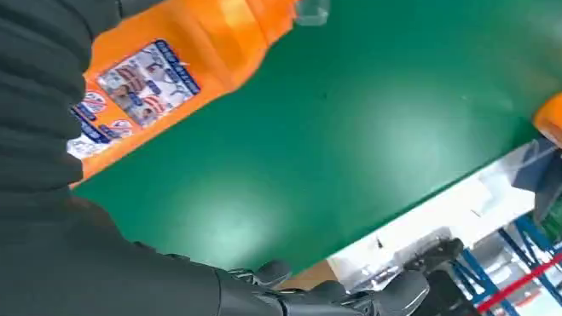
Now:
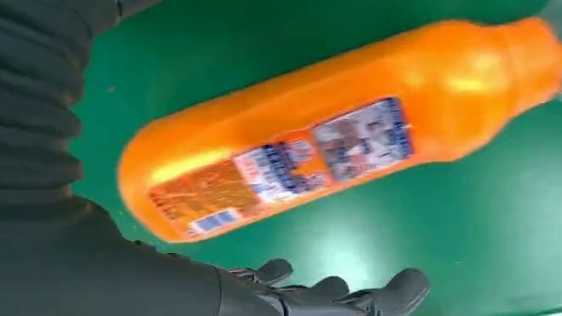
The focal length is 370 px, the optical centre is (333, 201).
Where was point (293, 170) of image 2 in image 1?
[94, 122]
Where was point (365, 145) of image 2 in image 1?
[152, 86]
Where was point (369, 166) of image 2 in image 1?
[165, 105]
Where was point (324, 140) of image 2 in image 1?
[113, 87]
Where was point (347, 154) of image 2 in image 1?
[140, 97]
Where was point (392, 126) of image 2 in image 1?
[169, 65]
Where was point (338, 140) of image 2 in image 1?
[126, 86]
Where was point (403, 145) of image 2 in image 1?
[186, 81]
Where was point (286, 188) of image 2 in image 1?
[94, 140]
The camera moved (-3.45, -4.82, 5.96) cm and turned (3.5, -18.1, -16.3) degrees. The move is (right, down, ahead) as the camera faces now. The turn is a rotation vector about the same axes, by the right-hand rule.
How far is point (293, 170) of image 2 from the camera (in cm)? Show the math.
Same point in image 1: (94, 122)
Lens distortion: small
Without the rotation = (94, 122) rotated by (-3.5, 18.1, 16.3) degrees = (259, 114)
Disparity in y = 114 - 170 = -56 px
Pixels from centre = 114 - 201 = -87 px
Depth = (focal length * move down - pixels from centre * move ahead) / disparity = (370 * (-4.82) - (-87) * 5.96) / (-56) = (-1783.4 - (-518.52)) / (-56) = -1264.88 / (-56) = 22.6 cm
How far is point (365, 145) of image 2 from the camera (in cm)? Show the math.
Same point in image 1: (152, 86)
Lens distortion: small
Without the rotation = (152, 86) rotated by (-3.5, 18.1, 16.3) degrees = (313, 93)
Disparity in x = 313 - 365 = -52 px
Pixels from centre = 313 - 333 = -20 px
Depth = (focal length * move right - pixels from centre * move ahead) / disparity = (370 * (-3.45) - (-20) * 5.96) / (-52) = (-1276.5 - (-119.2)) / (-52) = -1157.3 / (-52) = 22.3 cm
